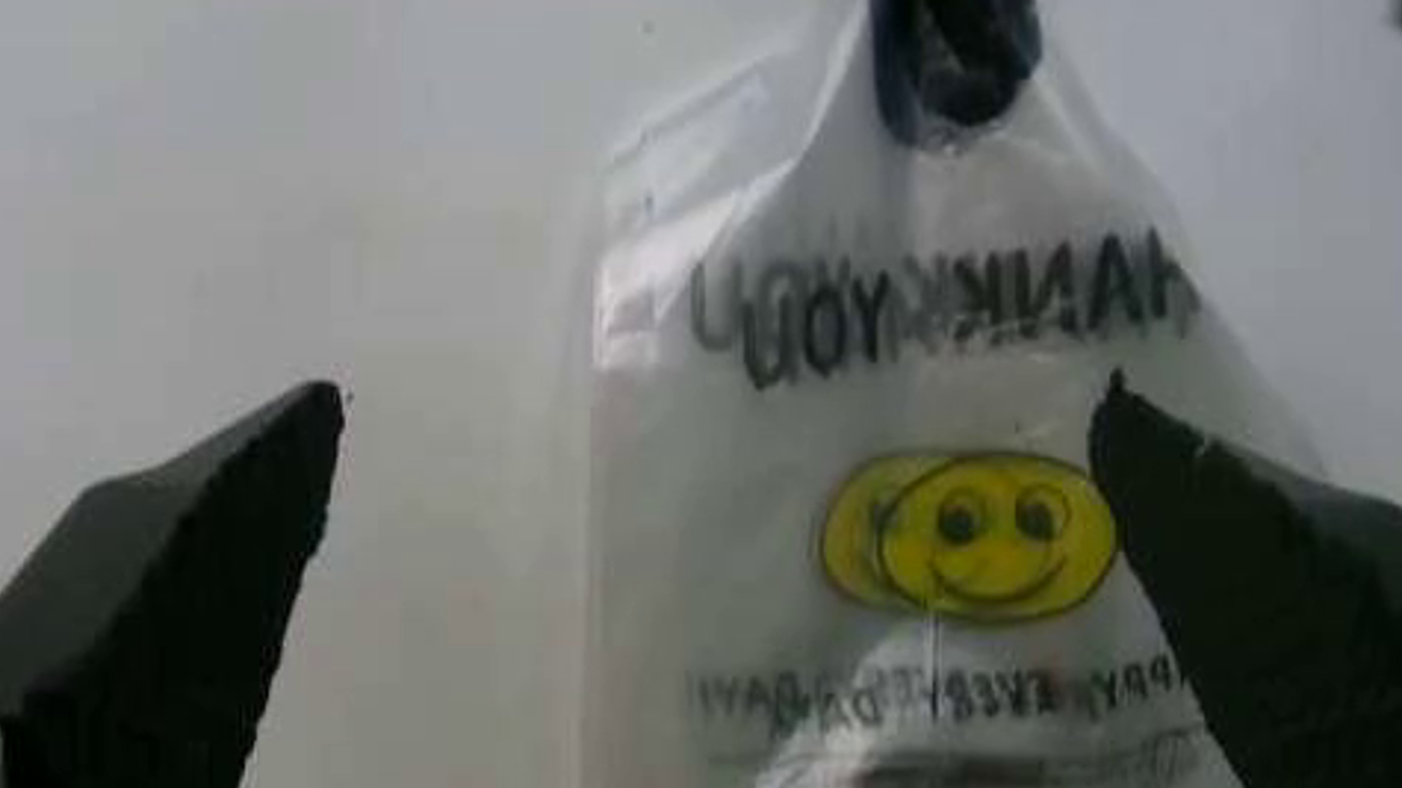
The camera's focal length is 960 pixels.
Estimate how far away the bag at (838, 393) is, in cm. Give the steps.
Physical size ≈ 30.9 cm
Edge pixels: (594, 389), (1273, 402)
Size in pixels = sqrt((1273 - 594)^2 + (402 - 389)^2) = 679 px
Depth = focal length * physical size / size in pixels = 960 * 30.9 / 679 = 43.7 cm
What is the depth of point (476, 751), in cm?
46.8
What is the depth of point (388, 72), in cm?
41.5
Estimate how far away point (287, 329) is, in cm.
42.4
